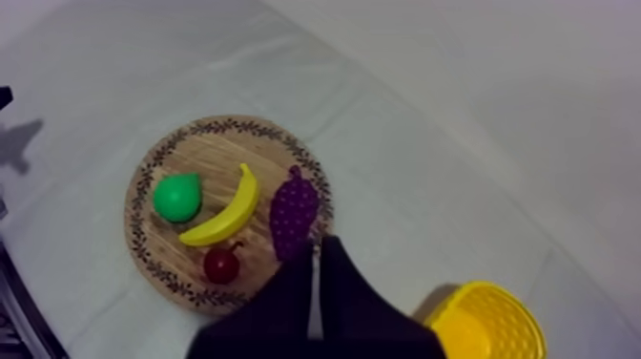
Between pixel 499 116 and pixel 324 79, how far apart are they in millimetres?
310

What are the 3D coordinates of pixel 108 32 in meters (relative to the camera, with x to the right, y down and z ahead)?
(-0.456, -0.302, 0.615)

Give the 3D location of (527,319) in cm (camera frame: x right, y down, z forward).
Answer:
(26.6, 18.8, 42.7)

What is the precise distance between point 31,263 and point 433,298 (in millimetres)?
617

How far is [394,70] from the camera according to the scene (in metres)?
0.646

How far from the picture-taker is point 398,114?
0.644 m

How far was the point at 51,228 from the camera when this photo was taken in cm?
44.6

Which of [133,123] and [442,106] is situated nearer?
[133,123]

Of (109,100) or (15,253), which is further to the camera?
(109,100)

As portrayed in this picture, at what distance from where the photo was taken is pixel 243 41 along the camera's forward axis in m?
0.654

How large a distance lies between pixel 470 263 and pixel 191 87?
54.8 cm

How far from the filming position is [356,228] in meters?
0.540

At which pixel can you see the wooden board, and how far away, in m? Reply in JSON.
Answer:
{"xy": [215, 154], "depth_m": 0.546}

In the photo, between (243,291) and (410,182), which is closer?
(243,291)

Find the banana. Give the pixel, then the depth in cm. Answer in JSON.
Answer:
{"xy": [227, 211], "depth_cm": 48.2}

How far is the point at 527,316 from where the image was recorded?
426mm

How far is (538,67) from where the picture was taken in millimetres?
474

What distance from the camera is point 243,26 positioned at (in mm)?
671

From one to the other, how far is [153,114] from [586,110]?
68.6cm
